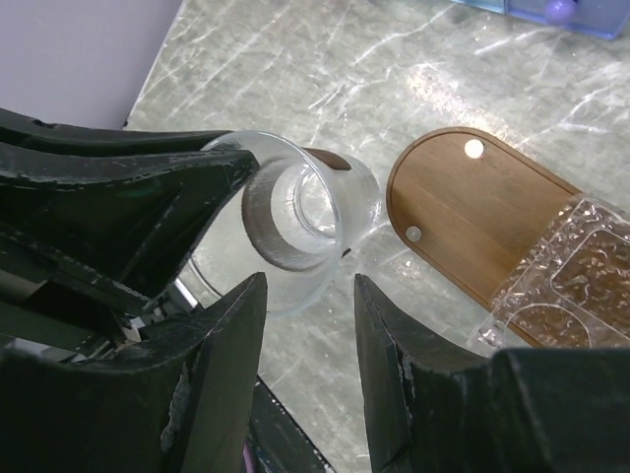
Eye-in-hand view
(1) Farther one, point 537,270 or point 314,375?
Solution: point 314,375
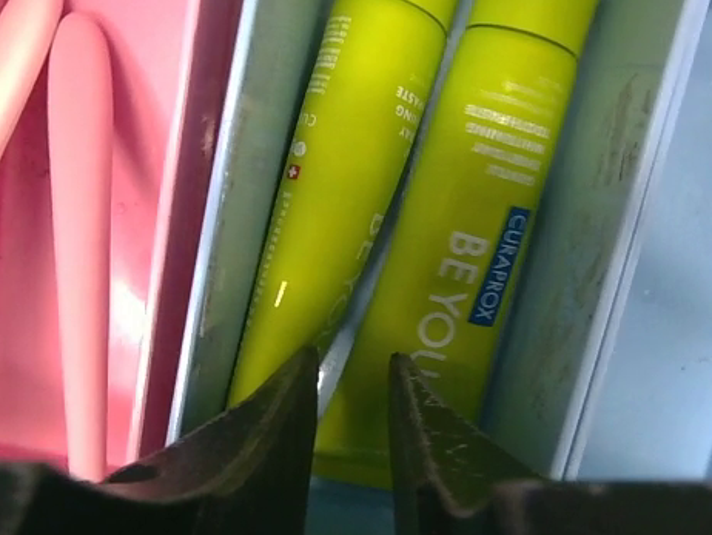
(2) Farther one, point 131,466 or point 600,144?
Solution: point 600,144
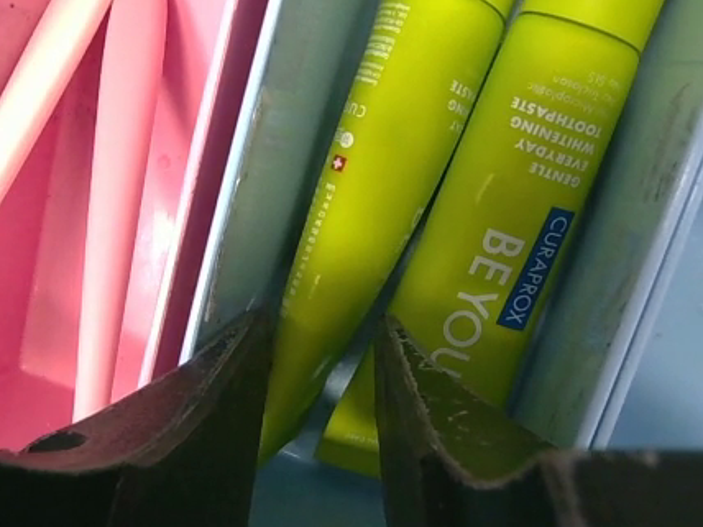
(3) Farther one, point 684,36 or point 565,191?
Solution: point 565,191
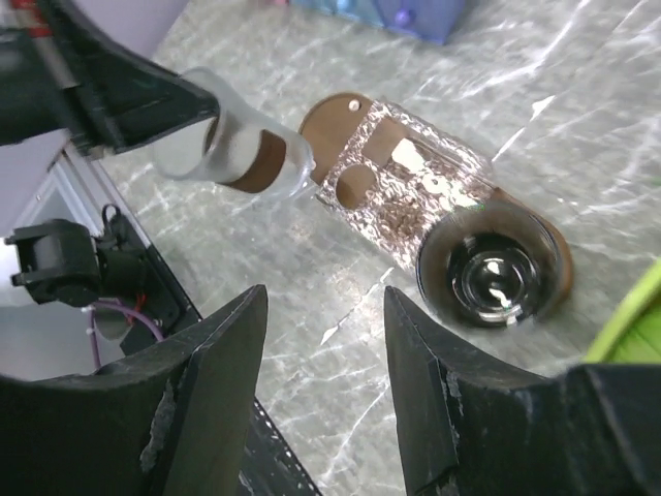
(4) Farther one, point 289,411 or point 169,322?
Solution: point 169,322
